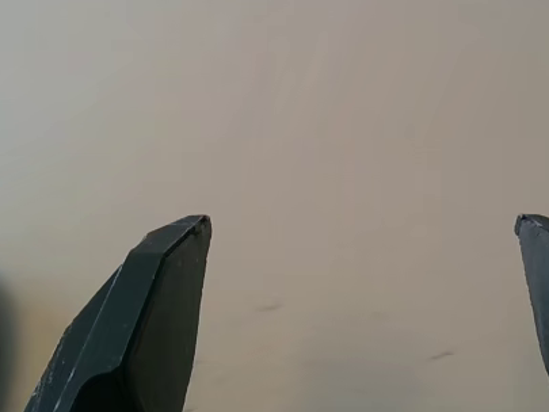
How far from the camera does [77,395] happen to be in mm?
70

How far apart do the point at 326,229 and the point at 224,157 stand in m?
0.078

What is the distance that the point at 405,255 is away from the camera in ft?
0.725

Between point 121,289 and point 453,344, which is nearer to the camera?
point 121,289

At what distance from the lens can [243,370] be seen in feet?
0.652

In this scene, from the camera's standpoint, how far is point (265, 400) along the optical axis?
189mm

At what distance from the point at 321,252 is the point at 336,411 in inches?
2.76

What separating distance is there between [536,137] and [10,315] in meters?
0.257

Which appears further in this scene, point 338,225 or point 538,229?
point 338,225

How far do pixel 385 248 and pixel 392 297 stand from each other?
0.082 ft

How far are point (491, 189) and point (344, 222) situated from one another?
0.070 meters

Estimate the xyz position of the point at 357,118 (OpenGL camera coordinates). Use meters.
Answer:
(0.046, 0.048, -0.291)

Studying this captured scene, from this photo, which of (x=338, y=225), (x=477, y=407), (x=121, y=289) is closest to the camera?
(x=121, y=289)

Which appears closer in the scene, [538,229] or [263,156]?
[538,229]

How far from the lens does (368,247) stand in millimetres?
228

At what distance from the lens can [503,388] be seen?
0.175 metres

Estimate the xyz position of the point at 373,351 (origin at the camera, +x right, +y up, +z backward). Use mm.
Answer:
(36, -54, -194)

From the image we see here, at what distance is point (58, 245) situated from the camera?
26.1cm

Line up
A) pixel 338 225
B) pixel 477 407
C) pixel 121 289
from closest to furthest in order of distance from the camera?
pixel 121 289 → pixel 477 407 → pixel 338 225

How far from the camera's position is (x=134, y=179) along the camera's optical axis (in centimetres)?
28.6

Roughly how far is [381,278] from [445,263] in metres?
0.027

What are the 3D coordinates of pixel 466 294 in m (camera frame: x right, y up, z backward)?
(0.075, -0.035, -0.203)

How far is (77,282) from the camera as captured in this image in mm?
243
